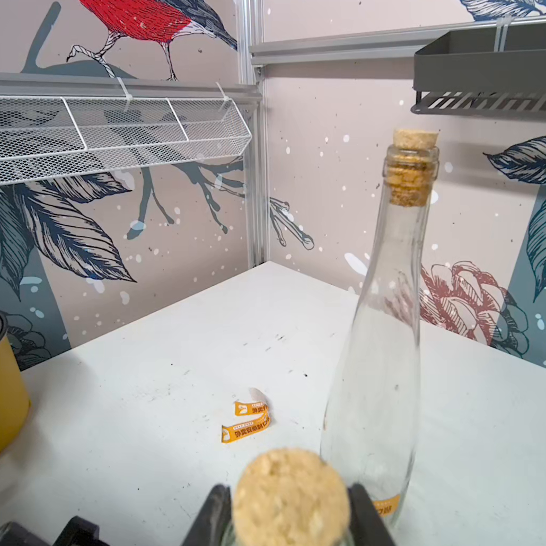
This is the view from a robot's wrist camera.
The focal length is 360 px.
How wide is the rough cork stopper located at (412, 158) where the fingers would close on it?
A. 0.2 inches
B. 1.1 inches
C. 0.6 inches
D. 0.3 inches
Answer: B. 1.1 inches
Of the tall corked bottle located at (373, 407) and the rough cork stopper located at (412, 158), which sits deeper in the scene?
A. the rough cork stopper
B. the tall corked bottle
Answer: B. the tall corked bottle
